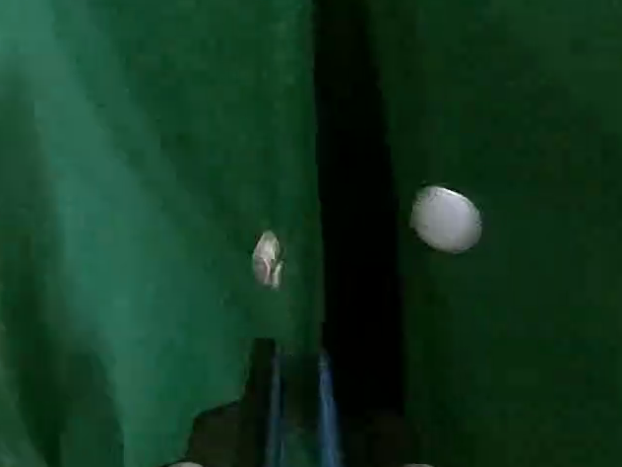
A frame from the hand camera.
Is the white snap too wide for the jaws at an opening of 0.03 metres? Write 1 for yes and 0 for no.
0
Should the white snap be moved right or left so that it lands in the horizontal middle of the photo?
left
